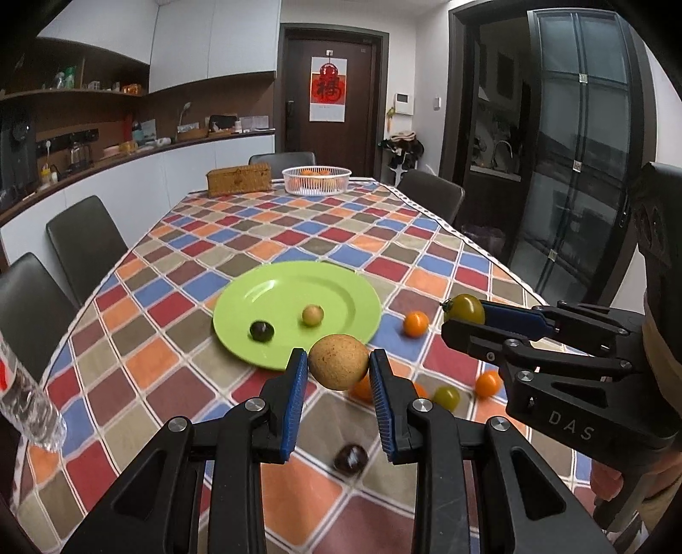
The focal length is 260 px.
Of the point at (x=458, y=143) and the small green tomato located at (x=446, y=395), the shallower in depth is the small green tomato located at (x=446, y=395).
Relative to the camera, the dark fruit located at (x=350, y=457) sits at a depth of 17.6 cm.
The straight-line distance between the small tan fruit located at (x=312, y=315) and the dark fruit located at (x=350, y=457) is 17.6 cm.
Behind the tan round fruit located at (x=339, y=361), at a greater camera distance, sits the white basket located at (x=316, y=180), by 71.1 cm.
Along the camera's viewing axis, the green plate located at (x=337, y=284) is 39.2 cm out.
